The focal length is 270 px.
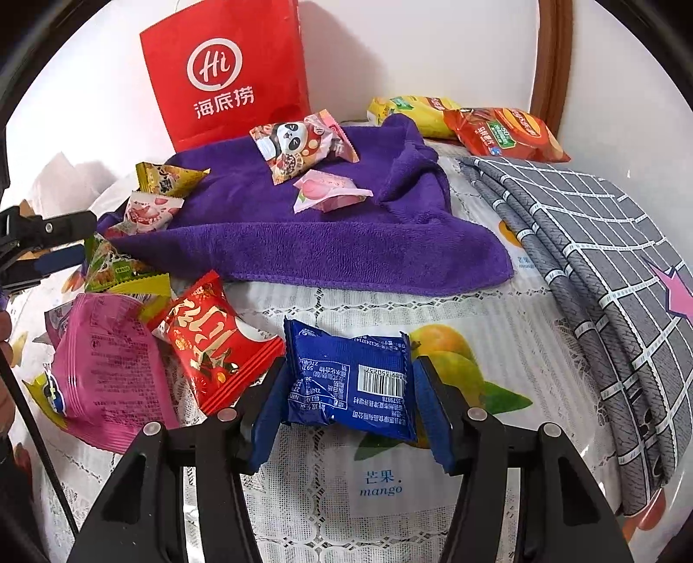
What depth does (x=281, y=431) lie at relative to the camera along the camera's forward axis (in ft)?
0.336

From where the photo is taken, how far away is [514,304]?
0.139m

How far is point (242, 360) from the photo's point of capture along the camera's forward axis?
0.114 m

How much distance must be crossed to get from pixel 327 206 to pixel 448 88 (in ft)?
1.369

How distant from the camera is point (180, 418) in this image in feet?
0.341

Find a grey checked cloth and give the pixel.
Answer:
[607, 260]

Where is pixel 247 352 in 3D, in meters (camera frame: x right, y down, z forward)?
(-0.049, 0.027, 0.116)

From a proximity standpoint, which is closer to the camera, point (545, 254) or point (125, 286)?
point (125, 286)

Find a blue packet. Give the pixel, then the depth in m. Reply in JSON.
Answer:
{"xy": [351, 386], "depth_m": 0.100}

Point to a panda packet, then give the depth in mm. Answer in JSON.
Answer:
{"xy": [299, 143], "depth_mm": 234}

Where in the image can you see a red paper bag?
(225, 69)

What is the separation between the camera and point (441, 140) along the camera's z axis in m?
0.332

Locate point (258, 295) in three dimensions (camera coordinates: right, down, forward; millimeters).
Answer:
(-57, 1, 155)

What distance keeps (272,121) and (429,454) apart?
40.8 cm

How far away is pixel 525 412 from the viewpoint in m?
0.098

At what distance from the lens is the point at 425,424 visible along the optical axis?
0.088 m

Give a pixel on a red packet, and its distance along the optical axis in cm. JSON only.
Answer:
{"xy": [212, 342], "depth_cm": 11.5}

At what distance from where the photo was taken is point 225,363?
112 mm

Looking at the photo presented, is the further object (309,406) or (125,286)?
(125,286)

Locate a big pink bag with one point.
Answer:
(104, 368)

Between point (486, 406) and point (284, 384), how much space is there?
0.090 metres

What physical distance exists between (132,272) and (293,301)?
13.0cm

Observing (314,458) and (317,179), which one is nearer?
(314,458)
